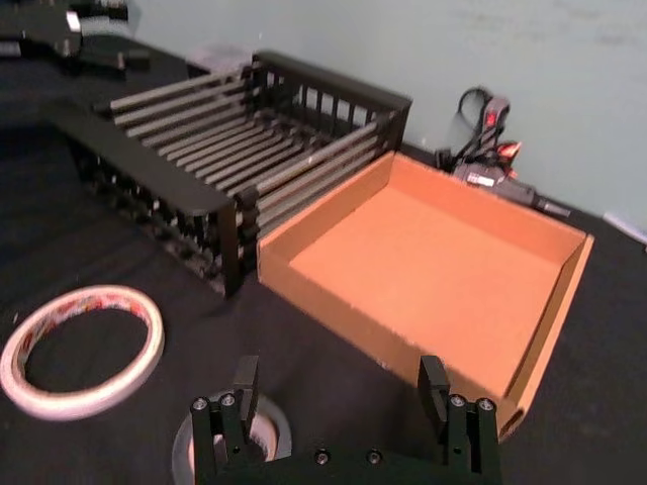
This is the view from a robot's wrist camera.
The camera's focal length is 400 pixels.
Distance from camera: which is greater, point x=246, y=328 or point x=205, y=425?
point x=246, y=328
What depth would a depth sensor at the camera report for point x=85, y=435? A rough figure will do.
9 in
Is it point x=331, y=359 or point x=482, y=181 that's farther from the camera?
point x=482, y=181
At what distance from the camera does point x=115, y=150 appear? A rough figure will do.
11 in
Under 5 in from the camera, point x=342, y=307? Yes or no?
no
